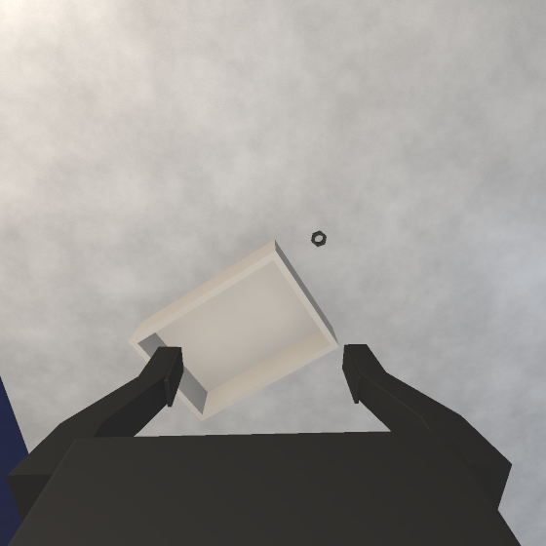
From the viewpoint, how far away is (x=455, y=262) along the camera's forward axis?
1.150 feet

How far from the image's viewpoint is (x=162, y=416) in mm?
410

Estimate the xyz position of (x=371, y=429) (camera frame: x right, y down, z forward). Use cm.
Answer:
(11.9, 18.8, 42.3)

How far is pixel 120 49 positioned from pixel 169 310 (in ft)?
0.73

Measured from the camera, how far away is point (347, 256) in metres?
0.35

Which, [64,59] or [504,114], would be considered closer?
[64,59]

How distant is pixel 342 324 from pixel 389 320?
0.162 ft

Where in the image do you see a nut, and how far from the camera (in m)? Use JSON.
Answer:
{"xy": [318, 243], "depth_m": 0.336}

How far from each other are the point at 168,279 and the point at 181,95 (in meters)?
0.17

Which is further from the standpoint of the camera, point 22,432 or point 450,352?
point 22,432

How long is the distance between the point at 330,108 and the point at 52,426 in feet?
1.50

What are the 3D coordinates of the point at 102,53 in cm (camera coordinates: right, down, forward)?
(-13.6, -17.6, 28.2)

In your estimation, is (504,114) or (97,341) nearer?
(504,114)

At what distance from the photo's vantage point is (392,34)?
281mm

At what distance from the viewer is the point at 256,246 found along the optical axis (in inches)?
13.40

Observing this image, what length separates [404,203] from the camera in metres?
0.33

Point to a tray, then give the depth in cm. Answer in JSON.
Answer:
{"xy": [239, 331], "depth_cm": 37.0}

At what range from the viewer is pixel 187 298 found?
0.34 metres

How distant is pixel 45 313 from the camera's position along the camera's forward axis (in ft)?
1.18
